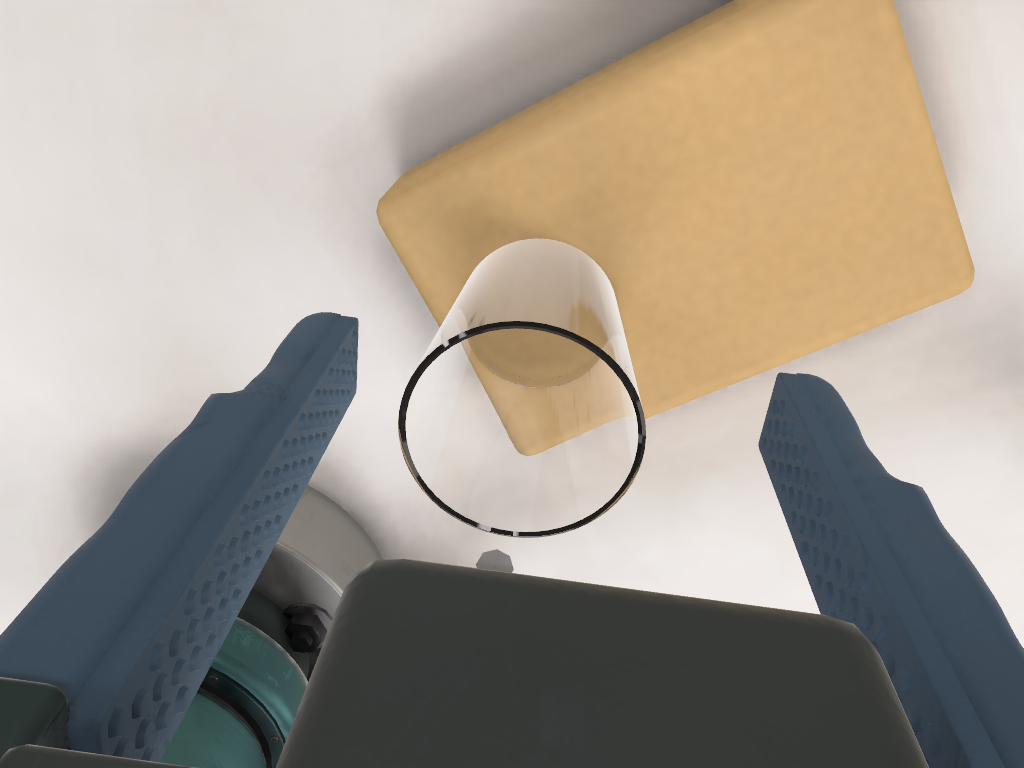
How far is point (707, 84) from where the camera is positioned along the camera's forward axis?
26.8 cm

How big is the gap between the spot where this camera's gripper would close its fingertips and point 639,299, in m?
0.141

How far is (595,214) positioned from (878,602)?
20.2 cm

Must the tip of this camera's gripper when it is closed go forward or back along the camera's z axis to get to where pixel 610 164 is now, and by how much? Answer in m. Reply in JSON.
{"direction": "forward", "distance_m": 0.113}

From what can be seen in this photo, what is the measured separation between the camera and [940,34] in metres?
0.302

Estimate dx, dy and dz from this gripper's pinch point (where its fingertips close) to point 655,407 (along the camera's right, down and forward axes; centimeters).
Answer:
(4.4, 0.9, 15.2)

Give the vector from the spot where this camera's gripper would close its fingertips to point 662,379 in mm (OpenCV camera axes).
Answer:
(46, -1, 146)

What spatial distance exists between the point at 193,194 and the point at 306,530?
0.153 meters

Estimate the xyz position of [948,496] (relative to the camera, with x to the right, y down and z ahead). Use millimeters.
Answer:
(197, 51, 384)

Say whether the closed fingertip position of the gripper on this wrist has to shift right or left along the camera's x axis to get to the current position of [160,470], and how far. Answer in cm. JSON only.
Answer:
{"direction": "left", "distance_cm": 5.5}

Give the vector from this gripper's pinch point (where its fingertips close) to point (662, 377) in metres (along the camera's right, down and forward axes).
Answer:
(0.046, -0.002, 0.146)

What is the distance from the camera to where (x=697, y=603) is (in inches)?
1.95

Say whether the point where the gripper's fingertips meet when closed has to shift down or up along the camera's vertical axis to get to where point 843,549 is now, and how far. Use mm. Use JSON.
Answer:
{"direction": "down", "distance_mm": 23}

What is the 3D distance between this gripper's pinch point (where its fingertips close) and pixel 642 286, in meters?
0.140

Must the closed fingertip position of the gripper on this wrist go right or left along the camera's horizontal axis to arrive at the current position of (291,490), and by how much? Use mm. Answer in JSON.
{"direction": "left", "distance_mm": 43}

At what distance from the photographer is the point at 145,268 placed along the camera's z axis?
0.367 metres

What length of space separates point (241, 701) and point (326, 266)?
0.178m

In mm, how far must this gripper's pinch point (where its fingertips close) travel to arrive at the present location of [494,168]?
138

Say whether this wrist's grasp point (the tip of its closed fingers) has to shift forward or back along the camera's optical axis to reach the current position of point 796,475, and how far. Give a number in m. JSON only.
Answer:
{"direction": "back", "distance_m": 0.025}

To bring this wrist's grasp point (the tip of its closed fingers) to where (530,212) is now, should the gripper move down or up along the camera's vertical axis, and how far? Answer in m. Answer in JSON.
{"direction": "up", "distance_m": 0.058}
